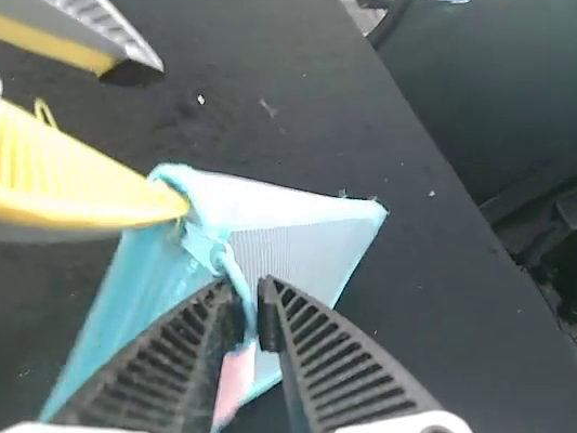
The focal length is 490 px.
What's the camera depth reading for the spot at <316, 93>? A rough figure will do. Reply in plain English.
From the viewpoint of this photo, the spot at <316, 93> is 46 centimetres away.
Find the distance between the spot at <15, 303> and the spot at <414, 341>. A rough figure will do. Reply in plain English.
From the spot at <15, 303> to the spot at <414, 341> it is 27 centimetres.
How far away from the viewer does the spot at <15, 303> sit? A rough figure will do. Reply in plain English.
In this image, the depth of the spot at <15, 303> is roughly 27 centimetres.
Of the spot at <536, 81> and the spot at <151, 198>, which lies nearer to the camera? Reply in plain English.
Of the spot at <536, 81> and the spot at <151, 198>, the lower depth value goes to the spot at <151, 198>.
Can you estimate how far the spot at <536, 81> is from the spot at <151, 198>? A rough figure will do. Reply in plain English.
The vector from the spot at <151, 198> to the spot at <536, 81> has a length of 59 centimetres.
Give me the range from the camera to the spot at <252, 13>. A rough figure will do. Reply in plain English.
The spot at <252, 13> has a depth from the camera of 48 centimetres.
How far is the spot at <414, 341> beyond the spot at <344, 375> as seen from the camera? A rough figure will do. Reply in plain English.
The distance from the camera to the spot at <414, 341> exceeds that to the spot at <344, 375> by 27 centimetres.
